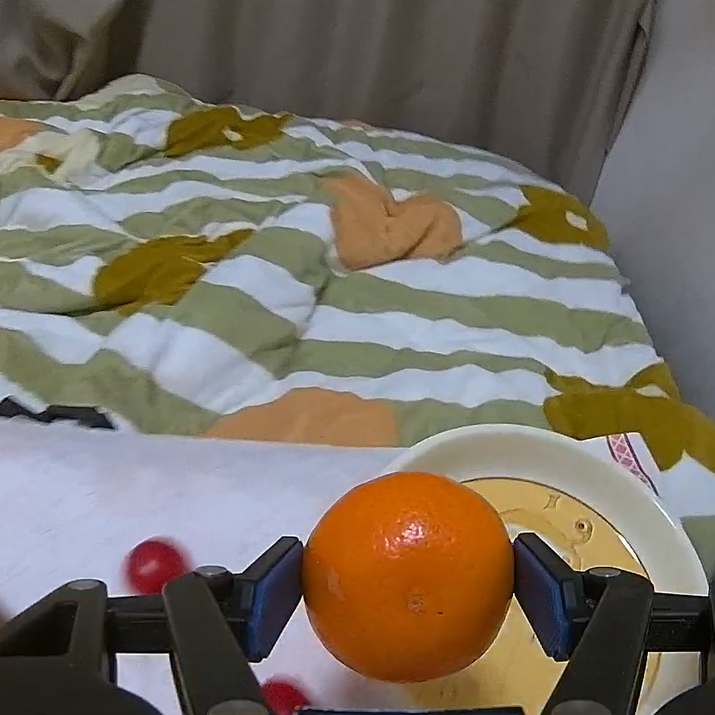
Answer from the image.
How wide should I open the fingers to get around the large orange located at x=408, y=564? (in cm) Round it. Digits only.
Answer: 5
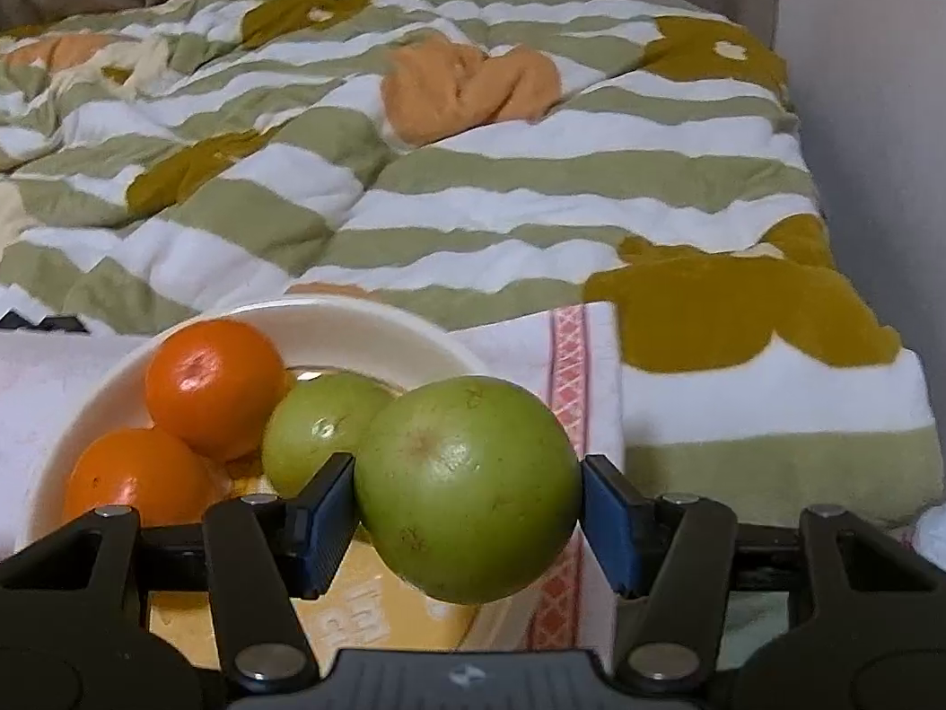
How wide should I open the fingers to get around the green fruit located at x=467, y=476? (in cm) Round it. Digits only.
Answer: 4
